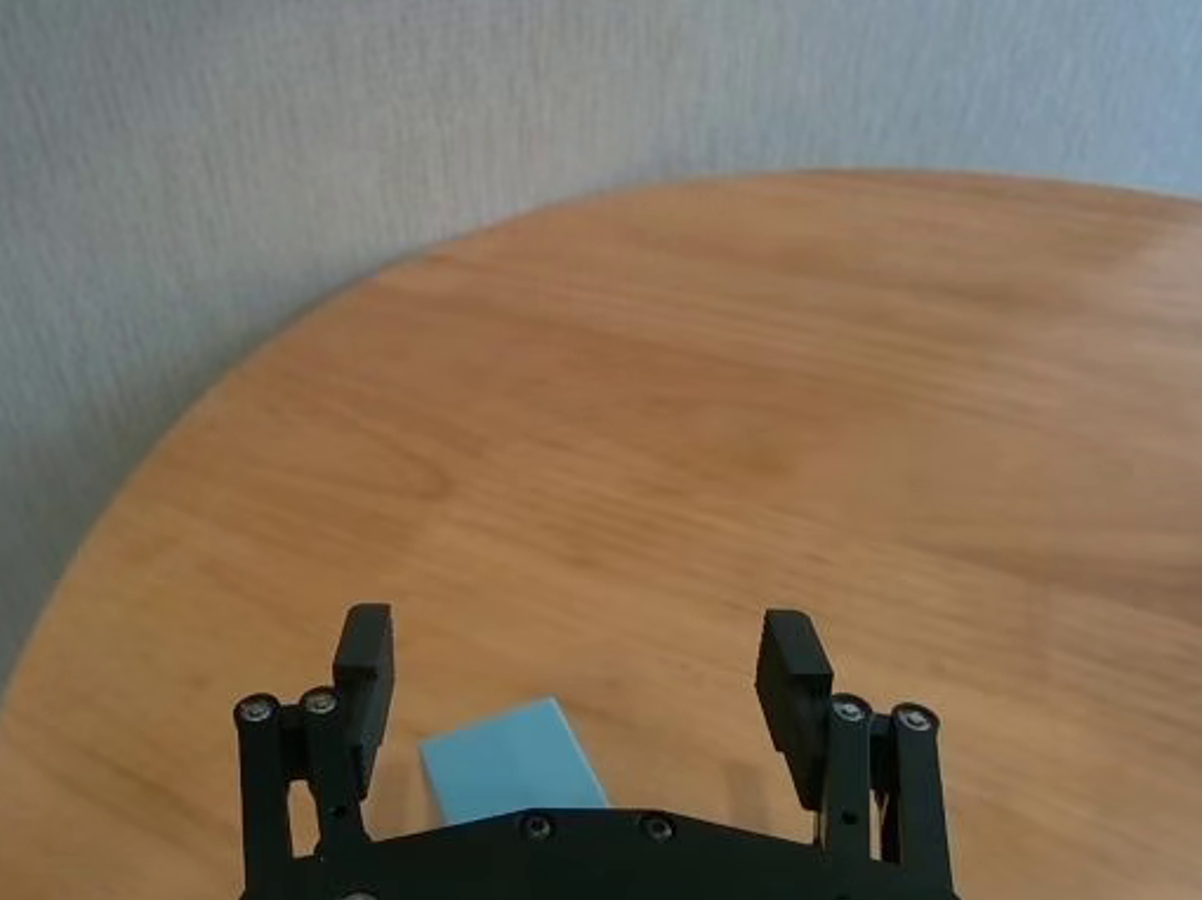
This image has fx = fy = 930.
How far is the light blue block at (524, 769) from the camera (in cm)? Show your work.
True size: about 2.9 cm
Edge pixels: (437, 798), (580, 751)
Apparent size = sqrt((580 - 437)^2 + (798 - 751)^2) = 151 px
Distance from the camera = focal length * true size / apparent size = 930 * 2.9 / 151 = 17.9 cm
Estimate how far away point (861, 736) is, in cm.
13.3
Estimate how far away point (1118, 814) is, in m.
0.199
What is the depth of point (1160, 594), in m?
0.249
